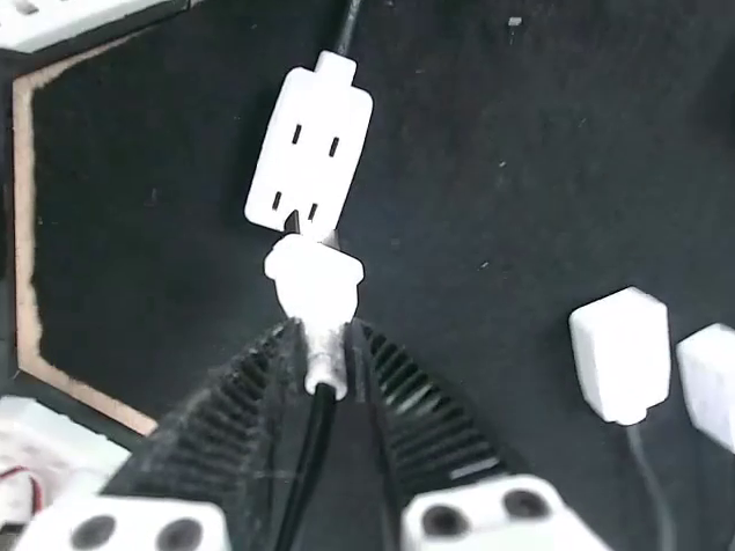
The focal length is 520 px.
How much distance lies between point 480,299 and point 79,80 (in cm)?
15.7

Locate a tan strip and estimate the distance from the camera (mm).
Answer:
(19, 229), 171 mm

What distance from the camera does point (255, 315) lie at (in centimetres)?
19.3

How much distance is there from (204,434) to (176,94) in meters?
0.118

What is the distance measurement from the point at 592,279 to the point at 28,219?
206mm

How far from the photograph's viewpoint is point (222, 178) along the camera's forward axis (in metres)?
0.176

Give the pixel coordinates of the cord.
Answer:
(307, 472)

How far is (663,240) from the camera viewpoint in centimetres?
21.2

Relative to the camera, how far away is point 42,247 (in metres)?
0.174

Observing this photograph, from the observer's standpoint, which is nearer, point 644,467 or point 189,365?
point 189,365

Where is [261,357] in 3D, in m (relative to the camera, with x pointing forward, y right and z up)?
(0.112, -0.023, -0.017)

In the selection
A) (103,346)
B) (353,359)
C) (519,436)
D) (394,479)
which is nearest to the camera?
(394,479)

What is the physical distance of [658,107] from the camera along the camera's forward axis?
19.4cm

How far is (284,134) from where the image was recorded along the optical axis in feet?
0.522

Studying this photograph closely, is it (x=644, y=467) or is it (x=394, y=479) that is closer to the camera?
(x=394, y=479)

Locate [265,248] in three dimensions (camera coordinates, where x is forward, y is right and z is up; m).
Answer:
(0.186, -0.036, 0.010)

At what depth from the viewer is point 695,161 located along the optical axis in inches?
8.01

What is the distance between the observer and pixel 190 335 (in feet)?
0.628

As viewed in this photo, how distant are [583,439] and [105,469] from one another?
0.197 metres

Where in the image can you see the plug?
[313,281]
